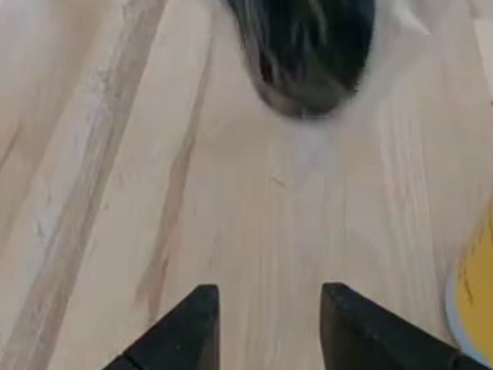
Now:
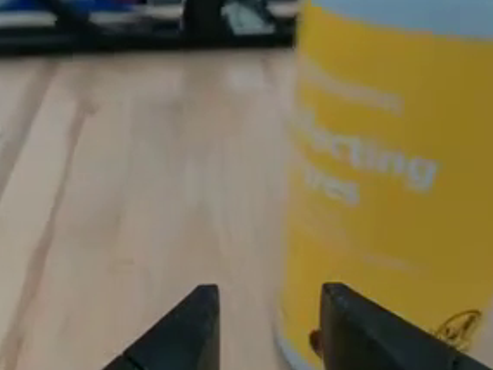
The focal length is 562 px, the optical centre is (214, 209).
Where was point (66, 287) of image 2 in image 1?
[210, 209]
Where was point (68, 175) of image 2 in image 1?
[211, 61]
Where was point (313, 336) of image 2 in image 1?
out of view
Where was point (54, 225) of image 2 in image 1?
[197, 126]
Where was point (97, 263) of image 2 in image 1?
[244, 182]
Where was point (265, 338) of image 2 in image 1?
[429, 304]
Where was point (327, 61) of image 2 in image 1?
out of view
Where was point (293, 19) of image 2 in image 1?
out of view
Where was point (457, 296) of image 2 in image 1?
out of view
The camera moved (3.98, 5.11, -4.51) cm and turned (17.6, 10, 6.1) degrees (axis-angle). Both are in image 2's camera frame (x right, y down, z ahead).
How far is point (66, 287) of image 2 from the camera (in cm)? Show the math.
Same point in image 1: (210, 209)
Lens distortion: small
With the camera's turn undone = (210, 209) rotated by (-17.6, -10, -6.1) degrees = (117, 395)
Parallax in y = 395 - 287 = 108 px
Pixels from centre = 395 - 209 = 186 px
Depth = (focal length * move down - pixels from centre * move ahead) / parallax = (562 * 5.11 - 186 * (-4.51)) / 108 = (2871.82 - (-838.86)) / 108 = 3710.68 / 108 = 34.4 cm
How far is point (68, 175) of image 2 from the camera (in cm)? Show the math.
Same point in image 1: (211, 61)
Lens distortion: small
With the camera's turn undone = (211, 61) rotated by (-17.6, -10, -6.1) degrees = (106, 242)
Parallax in y = 242 - 175 = 67 px
Pixels from centre = 242 - 209 = 33 px
Depth = (focal length * move down - pixels from centre * move ahead) / parallax = (562 * 5.11 - 33 * (-4.51)) / 67 = (2871.82 - (-148.83)) / 67 = 3020.65 / 67 = 45.1 cm
